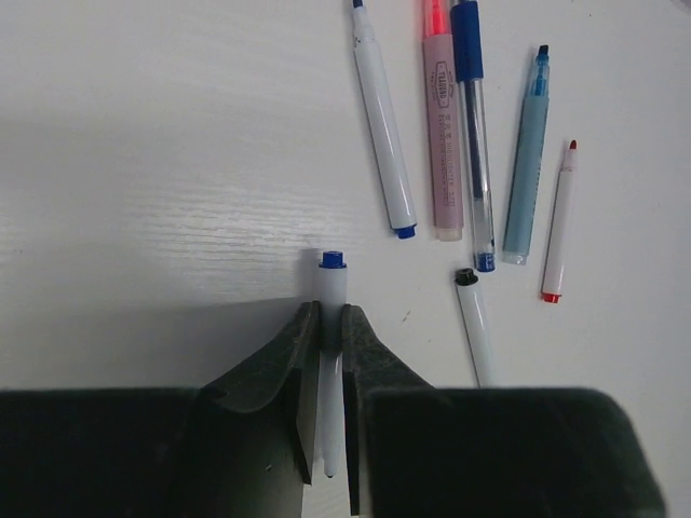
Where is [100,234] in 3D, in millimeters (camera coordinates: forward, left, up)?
(112, 66, 8)

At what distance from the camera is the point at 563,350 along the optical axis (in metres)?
0.247

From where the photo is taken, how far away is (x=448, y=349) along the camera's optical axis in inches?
7.58

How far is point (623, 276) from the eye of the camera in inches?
10.97

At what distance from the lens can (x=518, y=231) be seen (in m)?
0.203

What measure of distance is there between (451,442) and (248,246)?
0.113 m

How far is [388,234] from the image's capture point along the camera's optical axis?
16.5 cm

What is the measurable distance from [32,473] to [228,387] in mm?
46

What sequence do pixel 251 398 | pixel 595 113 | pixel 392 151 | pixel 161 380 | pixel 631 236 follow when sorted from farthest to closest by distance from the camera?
pixel 631 236
pixel 595 113
pixel 392 151
pixel 161 380
pixel 251 398

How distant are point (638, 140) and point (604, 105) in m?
0.050

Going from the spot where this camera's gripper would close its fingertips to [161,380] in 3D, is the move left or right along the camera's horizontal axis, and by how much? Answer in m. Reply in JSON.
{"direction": "left", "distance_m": 0.050}

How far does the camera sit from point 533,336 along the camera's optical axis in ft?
0.752

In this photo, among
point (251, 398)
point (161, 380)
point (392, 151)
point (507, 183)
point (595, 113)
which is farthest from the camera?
point (595, 113)

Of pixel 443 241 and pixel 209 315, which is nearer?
pixel 209 315

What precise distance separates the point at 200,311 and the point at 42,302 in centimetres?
4.0

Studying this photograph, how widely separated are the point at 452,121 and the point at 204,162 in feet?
0.325

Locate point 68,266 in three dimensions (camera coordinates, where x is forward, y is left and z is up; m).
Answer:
(0.109, 0.073, 0.000)

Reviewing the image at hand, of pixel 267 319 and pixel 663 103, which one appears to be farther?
pixel 663 103

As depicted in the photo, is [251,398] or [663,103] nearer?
[251,398]

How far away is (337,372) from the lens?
0.487ft

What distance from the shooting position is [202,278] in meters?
0.128

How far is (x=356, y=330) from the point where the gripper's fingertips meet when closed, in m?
0.039

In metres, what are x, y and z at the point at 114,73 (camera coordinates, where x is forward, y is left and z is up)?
(0.109, 0.061, 0.050)

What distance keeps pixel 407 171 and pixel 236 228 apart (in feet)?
0.236

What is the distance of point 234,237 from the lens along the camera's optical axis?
13.2cm

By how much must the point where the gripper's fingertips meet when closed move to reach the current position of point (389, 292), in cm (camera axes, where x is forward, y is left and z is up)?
(2.0, -2.2, 0.5)

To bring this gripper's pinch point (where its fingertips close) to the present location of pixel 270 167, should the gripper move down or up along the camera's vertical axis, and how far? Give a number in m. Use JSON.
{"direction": "up", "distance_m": 0.048}
